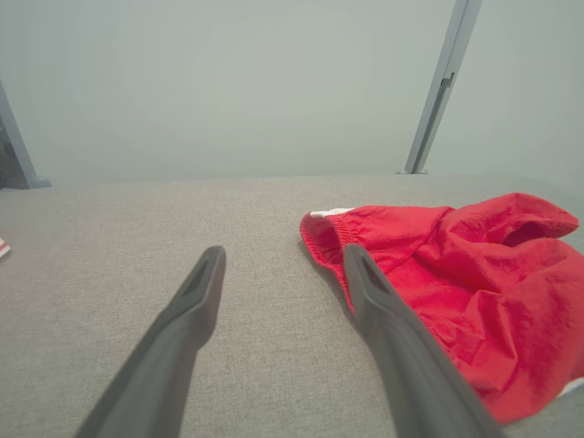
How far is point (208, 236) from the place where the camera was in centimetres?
32.6

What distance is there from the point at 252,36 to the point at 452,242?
1.923 ft

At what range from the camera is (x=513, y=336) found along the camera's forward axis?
217mm

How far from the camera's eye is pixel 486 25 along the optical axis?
724 mm

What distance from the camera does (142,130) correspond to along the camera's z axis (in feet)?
2.26

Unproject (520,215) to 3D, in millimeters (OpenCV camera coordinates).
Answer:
(241, -4, 311)

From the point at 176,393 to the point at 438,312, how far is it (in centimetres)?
23.3

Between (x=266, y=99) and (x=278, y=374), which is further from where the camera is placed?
(x=266, y=99)

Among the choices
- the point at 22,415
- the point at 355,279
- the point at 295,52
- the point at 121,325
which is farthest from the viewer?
the point at 295,52

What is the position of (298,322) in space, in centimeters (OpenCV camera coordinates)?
(0.6, 8.6, 24.3)

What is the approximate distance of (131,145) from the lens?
2.297 ft

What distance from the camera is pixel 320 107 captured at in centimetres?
74.4

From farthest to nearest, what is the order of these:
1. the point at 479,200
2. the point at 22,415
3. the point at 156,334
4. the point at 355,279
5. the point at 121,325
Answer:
the point at 479,200, the point at 121,325, the point at 22,415, the point at 355,279, the point at 156,334

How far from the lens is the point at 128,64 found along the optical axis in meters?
0.61

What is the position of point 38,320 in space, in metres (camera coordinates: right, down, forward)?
(-0.200, 0.080, 0.224)

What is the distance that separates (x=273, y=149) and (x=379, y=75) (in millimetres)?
312

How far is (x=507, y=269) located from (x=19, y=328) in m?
0.41

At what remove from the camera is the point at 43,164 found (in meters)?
0.69

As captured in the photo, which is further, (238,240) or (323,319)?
(238,240)

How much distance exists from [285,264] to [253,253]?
0.116ft

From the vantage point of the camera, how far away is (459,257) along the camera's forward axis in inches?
10.94

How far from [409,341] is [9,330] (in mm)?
291

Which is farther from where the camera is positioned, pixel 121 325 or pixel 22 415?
pixel 121 325
